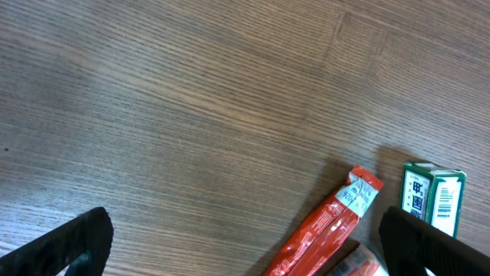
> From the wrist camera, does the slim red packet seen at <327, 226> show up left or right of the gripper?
Right.
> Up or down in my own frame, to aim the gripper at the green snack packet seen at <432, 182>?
Down.
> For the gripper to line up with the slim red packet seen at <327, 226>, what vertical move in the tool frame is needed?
Down: 3 inches.
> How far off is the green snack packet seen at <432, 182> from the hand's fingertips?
About 6 inches.
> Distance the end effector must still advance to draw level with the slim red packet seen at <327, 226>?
About 3 inches.
